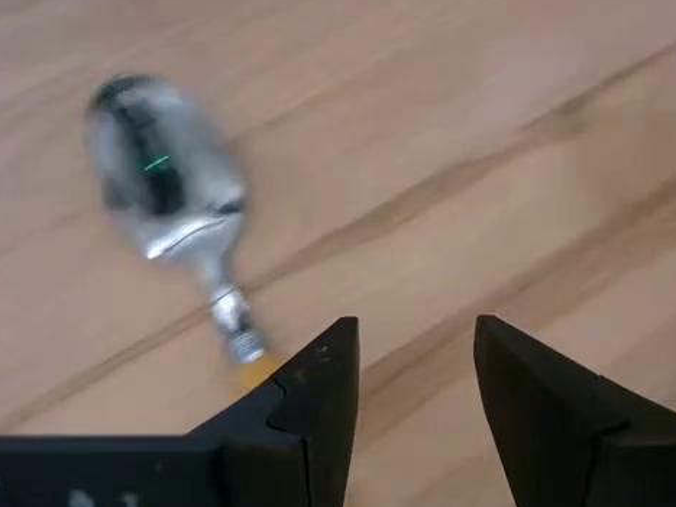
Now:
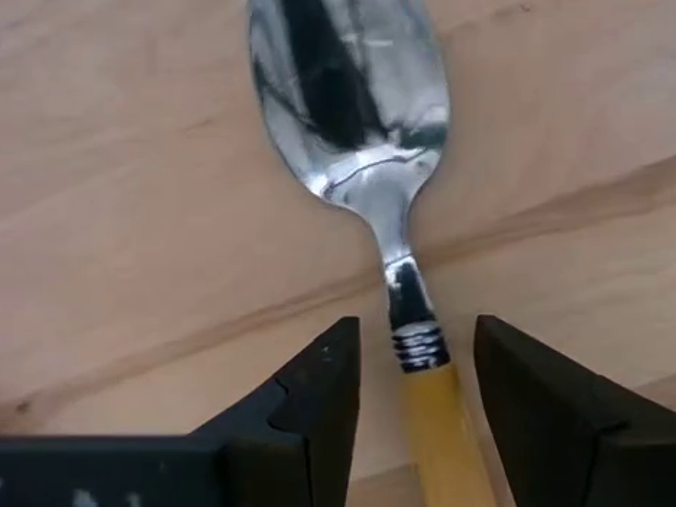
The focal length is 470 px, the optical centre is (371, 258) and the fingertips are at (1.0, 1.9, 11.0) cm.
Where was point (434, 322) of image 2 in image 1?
[253, 331]
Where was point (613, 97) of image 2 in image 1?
[352, 166]
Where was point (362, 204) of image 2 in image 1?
[191, 260]
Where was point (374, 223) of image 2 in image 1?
[201, 273]
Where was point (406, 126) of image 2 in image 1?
[213, 205]
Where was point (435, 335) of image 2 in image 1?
[251, 340]
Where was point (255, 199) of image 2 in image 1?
[102, 276]
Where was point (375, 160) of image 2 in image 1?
[197, 227]
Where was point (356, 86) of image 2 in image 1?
[180, 179]
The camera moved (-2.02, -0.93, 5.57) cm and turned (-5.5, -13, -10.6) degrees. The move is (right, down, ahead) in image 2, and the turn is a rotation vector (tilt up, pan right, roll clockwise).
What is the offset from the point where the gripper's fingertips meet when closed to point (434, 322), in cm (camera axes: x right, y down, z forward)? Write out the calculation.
Same point in image 1: (253, 331)
Lens distortion: small
Without the rotation = (253, 331) rotated by (5.5, 13, 10.6) degrees = (355, 271)
Disparity in x = 355 - 434 = -79 px
Pixels from centre = 355 - 371 = -16 px
Depth = (focal length × move right - pixels from centre × move ahead) / disparity = (470 × (-2.02) - (-16) × 5.57) / (-79) = (-949.4 - (-89.12)) / (-79) = -860.28 / (-79) = 10.9 cm
Right of the camera = (x - centre x) × depth / focal length = (434 - 371) × 10.9 / 470 = 1.5 cm
Down from the camera = (y - centre y) × depth / focal length = (322 - 258) × 10.9 / 470 = 1.5 cm
Offset = (right, down, depth) - fingertips = (1.5, 1.5, 10.9) - (1.0, 1.9, 11.0) = (0.5, -0.4, -0.1) cm
Is that point where the fingertips would close? yes
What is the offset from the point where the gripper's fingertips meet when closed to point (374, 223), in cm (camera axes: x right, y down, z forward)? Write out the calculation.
Same point in image 1: (201, 273)
Lens distortion: small
Without the rotation = (201, 273) rotated by (5.5, 13, 10.6) degrees = (317, 208)
Disparity in x = 317 - 374 = -57 px
Pixels from centre = 317 - 371 = -54 px
Depth = (focal length × move right - pixels from centre × move ahead) / disparity = (470 × (-2.02) - (-54) × 5.57) / (-57) = (-949.4 - (-300.78)) / (-57) = -648.62 / (-57) = 11.4 cm
Right of the camera = (x - centre x) × depth / focal length = (374 - 371) × 11.4 / 470 = 0.1 cm
Down from the camera = (y - centre y) × depth / focal length = (223 - 258) × 11.4 / 470 = -0.8 cm
Offset = (right, down, depth) - fingertips = (0.1, -0.8, 11.4) - (1.0, 1.9, 11.0) = (-0.9, -2.7, 0.4) cm
Is that point where the fingertips would close? no
